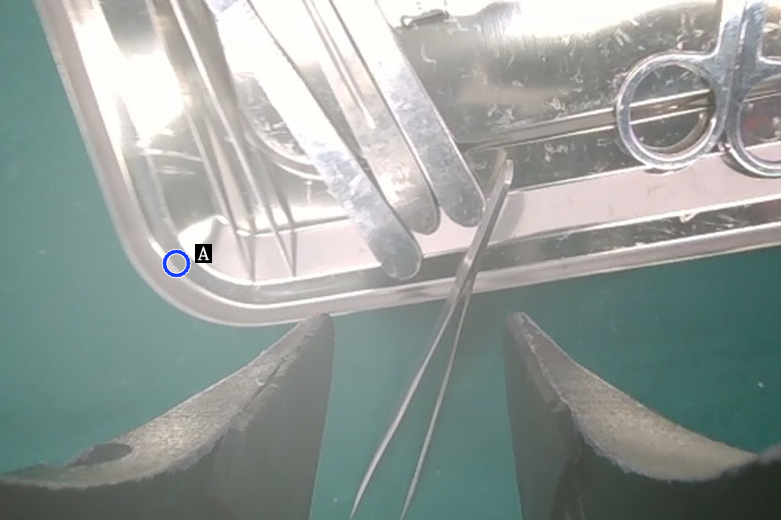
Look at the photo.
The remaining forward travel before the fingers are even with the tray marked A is 25 mm.
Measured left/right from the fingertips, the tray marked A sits 70 mm to the left.
